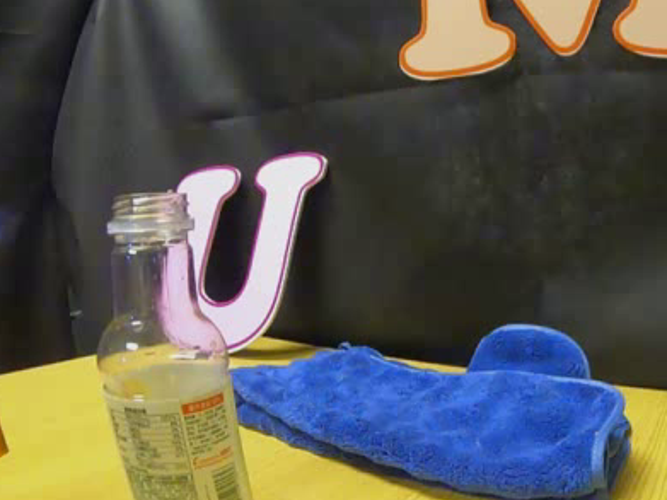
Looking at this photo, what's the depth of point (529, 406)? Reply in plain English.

The estimated depth of point (529, 406) from the camera is 32.7 cm.

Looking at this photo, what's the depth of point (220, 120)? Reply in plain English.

The estimated depth of point (220, 120) from the camera is 81.9 cm.

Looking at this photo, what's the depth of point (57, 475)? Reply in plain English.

The estimated depth of point (57, 475) from the camera is 36.0 cm.

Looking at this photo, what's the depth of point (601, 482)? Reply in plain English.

The estimated depth of point (601, 482) from the camera is 24.4 cm.

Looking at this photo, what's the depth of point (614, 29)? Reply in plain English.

The estimated depth of point (614, 29) from the camera is 40.9 cm.

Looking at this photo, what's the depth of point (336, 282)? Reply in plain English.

The estimated depth of point (336, 282) from the camera is 70.5 cm.

